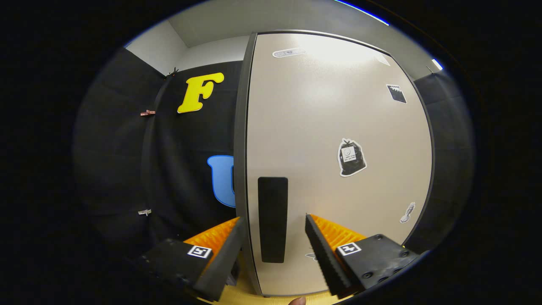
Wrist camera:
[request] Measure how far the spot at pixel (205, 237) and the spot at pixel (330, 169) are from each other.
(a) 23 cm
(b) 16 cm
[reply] b
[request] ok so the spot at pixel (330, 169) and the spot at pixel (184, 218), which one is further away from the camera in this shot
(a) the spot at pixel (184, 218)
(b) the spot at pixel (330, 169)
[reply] a
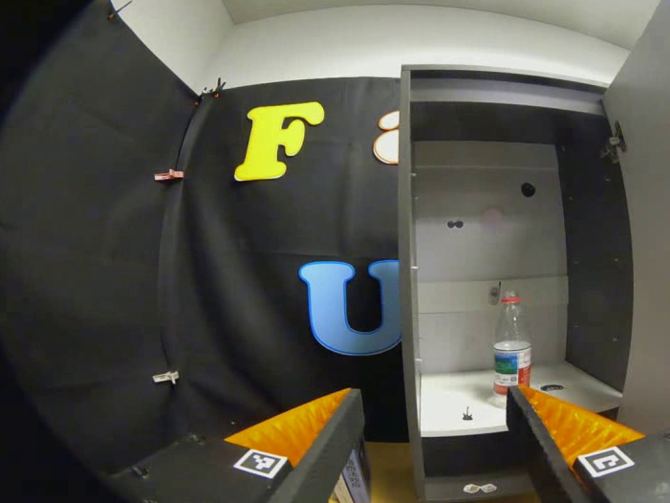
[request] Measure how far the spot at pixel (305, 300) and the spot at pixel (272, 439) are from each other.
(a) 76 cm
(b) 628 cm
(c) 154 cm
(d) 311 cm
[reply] a
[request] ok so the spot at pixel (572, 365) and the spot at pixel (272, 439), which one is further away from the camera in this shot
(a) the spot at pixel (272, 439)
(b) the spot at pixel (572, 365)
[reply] b
